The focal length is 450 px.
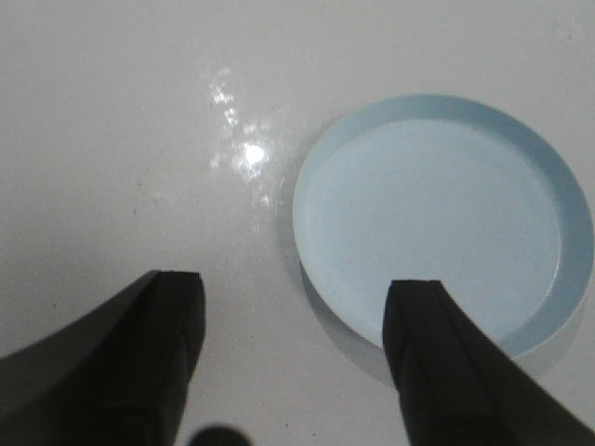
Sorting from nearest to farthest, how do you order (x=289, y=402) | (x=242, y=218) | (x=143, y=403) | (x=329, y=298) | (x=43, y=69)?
1. (x=143, y=403)
2. (x=289, y=402)
3. (x=329, y=298)
4. (x=242, y=218)
5. (x=43, y=69)

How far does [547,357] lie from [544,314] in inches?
1.00

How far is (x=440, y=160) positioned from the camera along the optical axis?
335 millimetres

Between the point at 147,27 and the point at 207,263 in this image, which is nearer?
the point at 207,263

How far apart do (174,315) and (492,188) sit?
0.283 m

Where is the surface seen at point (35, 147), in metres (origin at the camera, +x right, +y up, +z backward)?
(-0.202, 0.042, -0.355)

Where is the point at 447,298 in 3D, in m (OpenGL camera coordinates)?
(0.033, -0.022, -0.102)

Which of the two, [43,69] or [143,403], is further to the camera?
[43,69]

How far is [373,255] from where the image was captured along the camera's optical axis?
0.306 meters

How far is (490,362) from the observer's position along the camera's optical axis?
0.081 m

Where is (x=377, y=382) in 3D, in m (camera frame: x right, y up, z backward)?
(0.048, -0.108, -0.275)

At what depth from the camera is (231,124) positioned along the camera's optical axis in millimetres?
356

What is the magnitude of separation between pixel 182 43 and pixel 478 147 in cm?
25.7

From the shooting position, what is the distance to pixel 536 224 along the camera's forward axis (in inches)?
12.24

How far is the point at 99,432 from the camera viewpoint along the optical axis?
0.240 ft

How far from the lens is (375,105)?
13.81 inches

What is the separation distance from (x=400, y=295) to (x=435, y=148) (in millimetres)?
256

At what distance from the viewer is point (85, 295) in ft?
1.000

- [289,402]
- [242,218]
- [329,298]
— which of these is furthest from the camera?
[242,218]

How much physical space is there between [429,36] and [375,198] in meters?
0.158

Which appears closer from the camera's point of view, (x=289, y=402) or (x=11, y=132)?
(x=289, y=402)

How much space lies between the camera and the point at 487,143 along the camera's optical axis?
339 millimetres

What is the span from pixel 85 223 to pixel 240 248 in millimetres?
114
